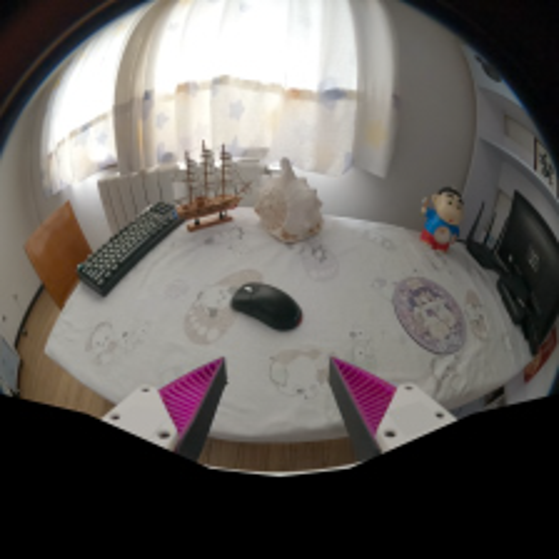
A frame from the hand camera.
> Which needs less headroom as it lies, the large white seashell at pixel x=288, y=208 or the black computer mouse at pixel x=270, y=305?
black computer mouse
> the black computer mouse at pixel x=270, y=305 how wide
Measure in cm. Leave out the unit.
6.0
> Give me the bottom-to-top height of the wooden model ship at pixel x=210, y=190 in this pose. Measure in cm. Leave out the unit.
17.6
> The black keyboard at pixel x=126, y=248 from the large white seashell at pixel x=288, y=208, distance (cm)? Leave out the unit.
40.5
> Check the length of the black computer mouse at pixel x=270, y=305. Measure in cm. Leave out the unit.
11.6
